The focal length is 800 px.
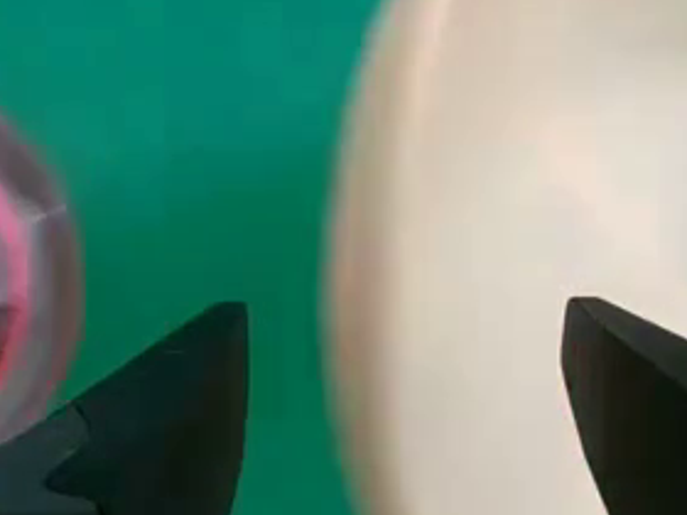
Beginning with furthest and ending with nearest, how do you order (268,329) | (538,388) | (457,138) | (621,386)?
(268,329) → (538,388) → (457,138) → (621,386)

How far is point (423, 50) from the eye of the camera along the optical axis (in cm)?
11.3

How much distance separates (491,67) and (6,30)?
0.214 m

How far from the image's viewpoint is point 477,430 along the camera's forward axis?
143 millimetres

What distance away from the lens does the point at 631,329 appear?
3.69 inches

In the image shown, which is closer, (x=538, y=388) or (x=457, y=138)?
(x=457, y=138)

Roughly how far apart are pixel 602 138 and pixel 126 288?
0.191m

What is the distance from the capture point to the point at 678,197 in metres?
0.200

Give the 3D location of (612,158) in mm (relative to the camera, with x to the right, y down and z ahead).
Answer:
(61, -23, 181)

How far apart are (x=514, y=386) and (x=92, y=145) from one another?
0.673 ft

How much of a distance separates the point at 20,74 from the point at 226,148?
0.273ft

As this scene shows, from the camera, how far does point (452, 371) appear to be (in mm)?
138

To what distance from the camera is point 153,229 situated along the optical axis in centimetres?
30.7

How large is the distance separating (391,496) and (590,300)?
0.135 ft

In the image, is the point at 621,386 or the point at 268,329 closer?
the point at 621,386

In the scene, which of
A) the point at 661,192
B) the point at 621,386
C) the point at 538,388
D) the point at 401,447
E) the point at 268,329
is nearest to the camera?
the point at 621,386

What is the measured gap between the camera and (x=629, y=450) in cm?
8.9

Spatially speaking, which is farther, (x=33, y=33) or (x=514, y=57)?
(x=33, y=33)

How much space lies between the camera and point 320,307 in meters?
0.338

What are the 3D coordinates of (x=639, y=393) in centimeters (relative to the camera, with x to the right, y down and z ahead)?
(3.1, 1.4, 8.5)

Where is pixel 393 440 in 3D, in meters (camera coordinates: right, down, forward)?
(0.007, 0.026, 0.116)

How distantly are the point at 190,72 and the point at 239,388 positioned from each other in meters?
0.243

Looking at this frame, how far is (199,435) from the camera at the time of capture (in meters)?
0.081
